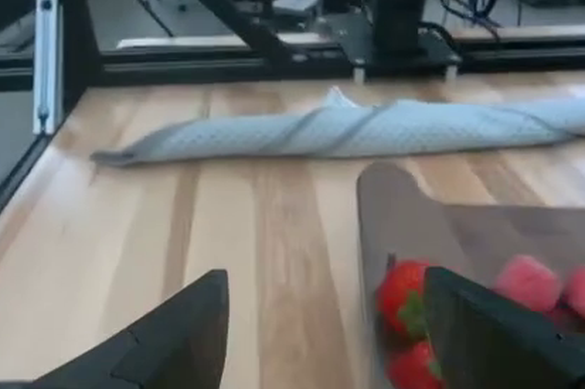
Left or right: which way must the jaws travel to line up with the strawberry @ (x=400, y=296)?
right
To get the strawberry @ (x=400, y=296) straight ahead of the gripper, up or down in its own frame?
down
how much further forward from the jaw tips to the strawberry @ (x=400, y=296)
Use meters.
0.093 meters
